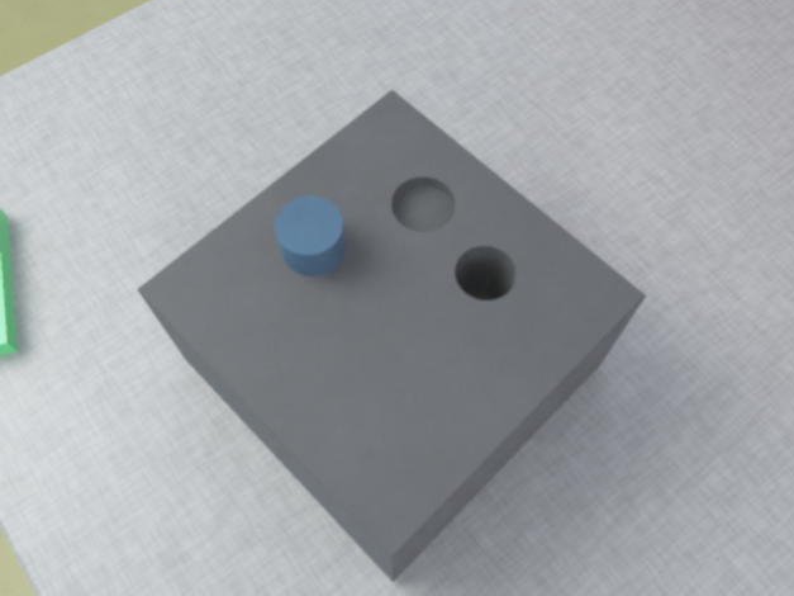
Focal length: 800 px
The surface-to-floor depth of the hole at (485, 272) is 3.9 centimeters.
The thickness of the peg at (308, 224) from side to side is 2.4 centimeters.
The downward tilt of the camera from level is 65°.
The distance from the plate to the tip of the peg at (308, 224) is 1.7 centimeters.
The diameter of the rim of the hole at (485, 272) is 2.2 centimeters.
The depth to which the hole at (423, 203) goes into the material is 0.6 centimeters.
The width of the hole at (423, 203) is 2.4 centimeters.
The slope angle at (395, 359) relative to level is 0°.
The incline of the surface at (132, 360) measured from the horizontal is 0°.
